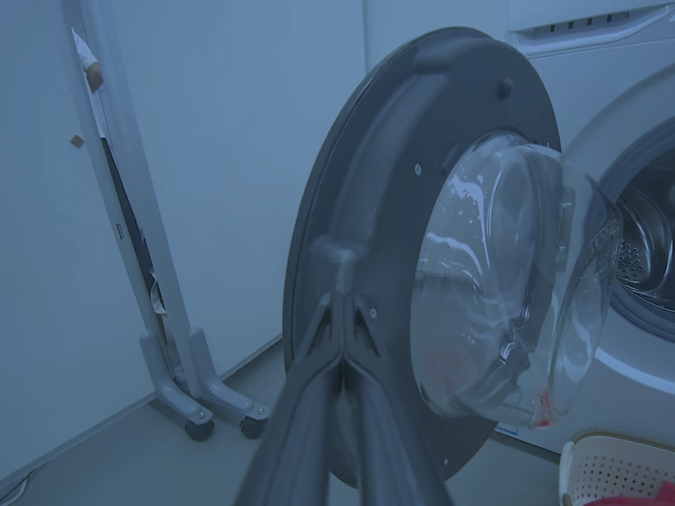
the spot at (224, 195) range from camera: 91.4 cm.
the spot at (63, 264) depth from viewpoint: 69.9 cm.
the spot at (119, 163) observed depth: 72.4 cm.
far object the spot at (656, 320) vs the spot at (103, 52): The spot at (103, 52).
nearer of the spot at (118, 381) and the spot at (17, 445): The spot at (17, 445).
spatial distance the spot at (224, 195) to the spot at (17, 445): 67.5 cm.
